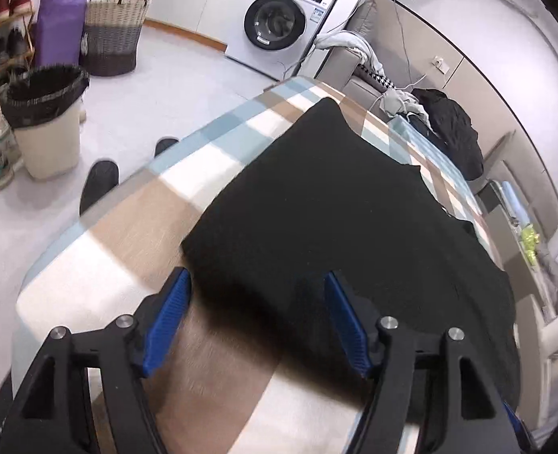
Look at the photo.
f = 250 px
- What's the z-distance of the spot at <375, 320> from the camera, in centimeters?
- approx. 8.2 cm
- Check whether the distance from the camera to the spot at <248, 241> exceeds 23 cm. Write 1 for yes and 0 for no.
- 0
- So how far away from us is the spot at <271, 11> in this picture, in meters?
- approx. 1.538 m
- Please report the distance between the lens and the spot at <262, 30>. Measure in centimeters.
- approx. 166.2 cm
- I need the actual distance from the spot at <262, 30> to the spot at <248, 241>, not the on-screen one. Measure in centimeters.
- approx. 230.0 cm
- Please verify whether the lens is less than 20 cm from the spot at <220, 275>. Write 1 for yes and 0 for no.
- 1
